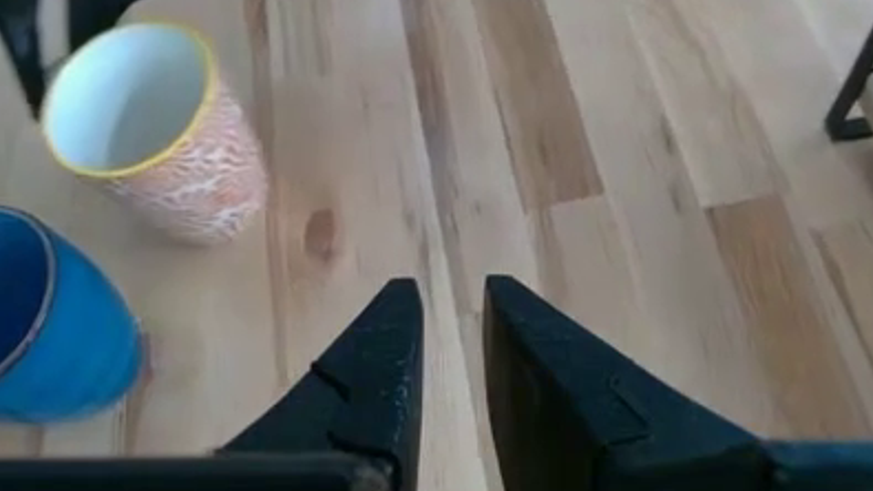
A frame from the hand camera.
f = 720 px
Taking depth into account, the blue-rimmed mug located at (1,326) and the orange mug located at (146,129) are 121 mm apart.
The estimate for the length of the orange mug located at (146,129) is 118 mm.
Edge to edge, the orange mug located at (146,129) spans 78 mm.
